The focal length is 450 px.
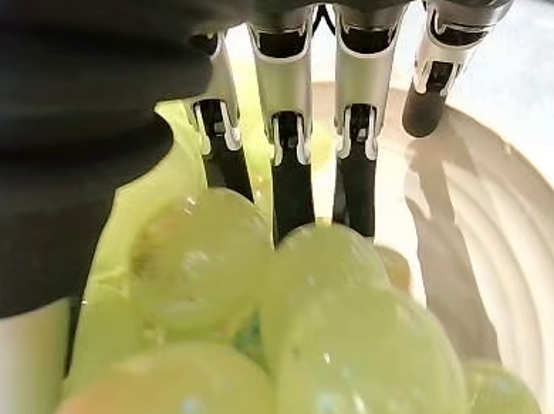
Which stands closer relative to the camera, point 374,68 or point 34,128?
point 34,128

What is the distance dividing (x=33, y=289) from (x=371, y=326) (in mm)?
51

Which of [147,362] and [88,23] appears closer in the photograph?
[88,23]

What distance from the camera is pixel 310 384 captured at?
6.2cm

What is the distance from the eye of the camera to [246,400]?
0.068 metres

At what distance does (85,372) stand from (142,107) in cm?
6.4

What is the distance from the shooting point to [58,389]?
3.61 inches

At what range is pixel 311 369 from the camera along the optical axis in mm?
63

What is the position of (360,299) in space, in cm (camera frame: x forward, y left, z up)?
(6.5, -1.2, -1.4)

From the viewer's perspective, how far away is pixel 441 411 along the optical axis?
5.7cm

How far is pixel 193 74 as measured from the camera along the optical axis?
70 mm

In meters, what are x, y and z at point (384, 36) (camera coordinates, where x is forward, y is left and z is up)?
(0.116, -0.028, 0.043)

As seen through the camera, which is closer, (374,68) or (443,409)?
(443,409)

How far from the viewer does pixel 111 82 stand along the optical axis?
0.190 ft

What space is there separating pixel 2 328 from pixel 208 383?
49mm

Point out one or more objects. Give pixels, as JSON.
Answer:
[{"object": "grapes", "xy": [352, 403]}]

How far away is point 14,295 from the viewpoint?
2.74 inches

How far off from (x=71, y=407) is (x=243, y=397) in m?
0.036
